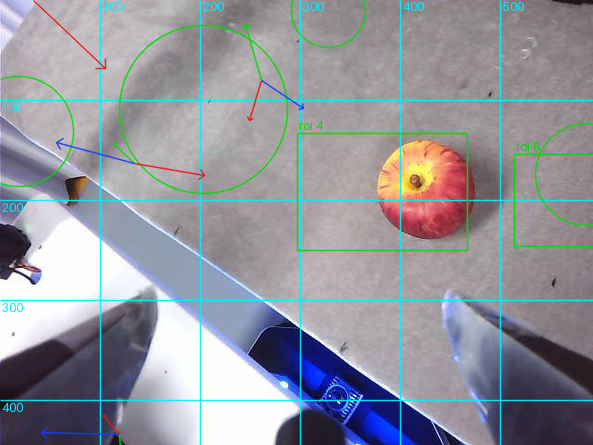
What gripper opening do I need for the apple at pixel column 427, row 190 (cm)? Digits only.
6.6
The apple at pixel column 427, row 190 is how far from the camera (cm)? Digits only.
29.4
